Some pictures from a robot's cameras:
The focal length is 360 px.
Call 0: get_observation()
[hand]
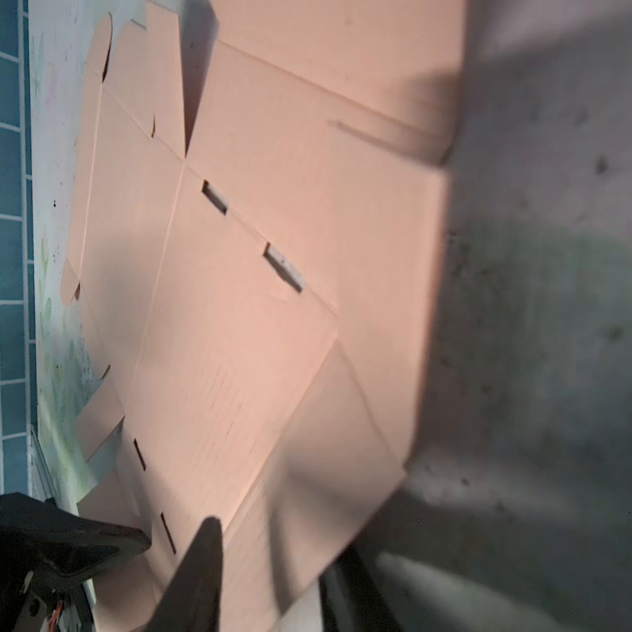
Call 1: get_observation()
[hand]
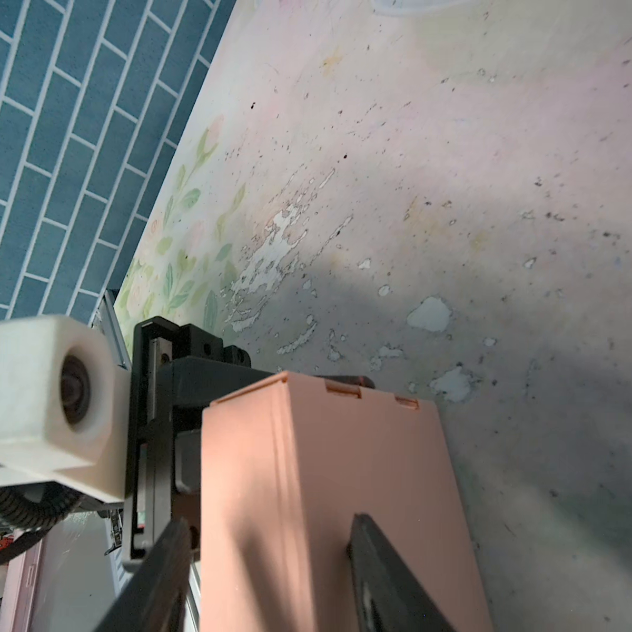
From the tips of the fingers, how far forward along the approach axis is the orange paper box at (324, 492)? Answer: 9 mm
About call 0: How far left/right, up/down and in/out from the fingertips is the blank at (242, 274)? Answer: left by 5 mm, up by 52 mm, forward by 45 mm
